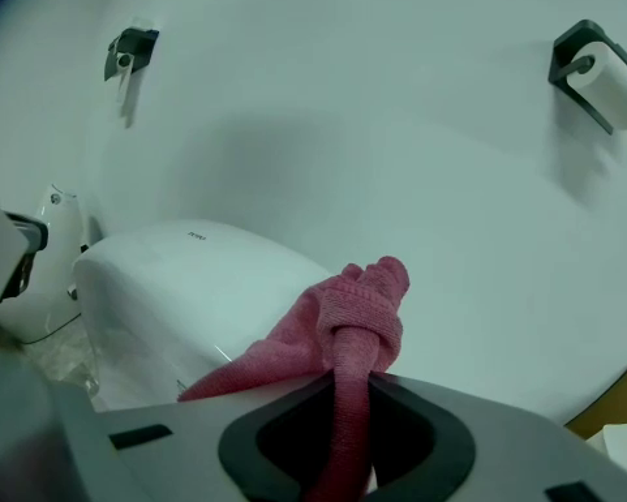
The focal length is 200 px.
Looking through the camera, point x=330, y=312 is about 10.3 cm away.
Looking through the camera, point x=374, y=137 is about 27.0 cm away.
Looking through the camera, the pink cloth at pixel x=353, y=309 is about 10.0 cm away.
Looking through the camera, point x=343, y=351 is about 9.3 cm away.
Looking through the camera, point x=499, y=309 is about 24.8 cm away.
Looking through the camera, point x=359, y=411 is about 7.7 cm away.
